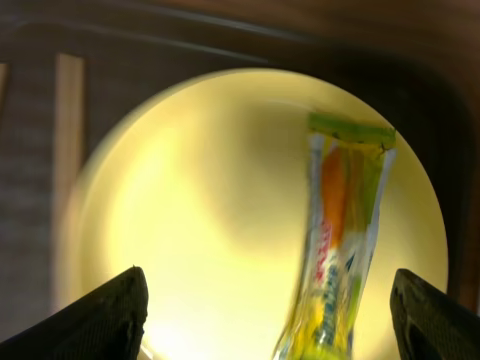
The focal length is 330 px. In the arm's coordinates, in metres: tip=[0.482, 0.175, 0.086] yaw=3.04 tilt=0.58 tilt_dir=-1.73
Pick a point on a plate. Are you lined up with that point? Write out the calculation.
Plate: at (189, 201)
Spot straight below the gripper: (260, 265)
Error right in the image ≈ -0.039 m
Error up in the image ≈ 0.034 m
Image right, in the arm's axes = (cos(yaw), sin(yaw)) = (cos(3.04), sin(3.04)) = (-0.995, 0.101)
Image up, in the arm's axes = (-sin(yaw), cos(yaw)) = (-0.101, -0.995)
Move = error right · image right + error up · image up = -0.039 · (-0.995, 0.101) + 0.034 · (-0.101, -0.995) = (0.035, -0.038) m
Goal = tip + move = (0.482, 0.175) + (0.035, -0.038) = (0.517, 0.137) m
Length of the move = √(0.035² + (-0.038)²) = 0.052 m
Lined up (within 0.02 m)? 0.052 ≥ 0.02, so no
